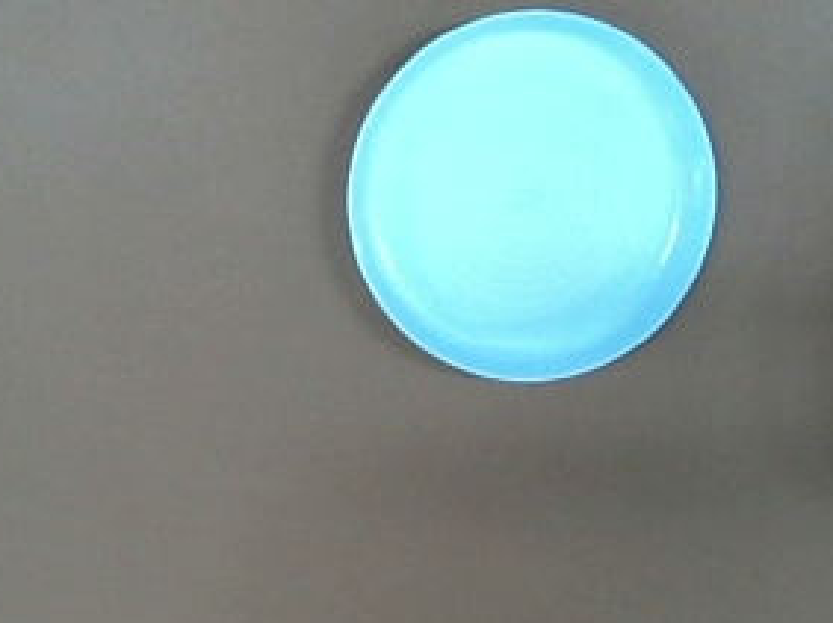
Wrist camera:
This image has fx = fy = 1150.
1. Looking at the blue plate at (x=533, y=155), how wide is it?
~18.3 cm
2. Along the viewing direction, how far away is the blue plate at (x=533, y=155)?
~58.2 cm
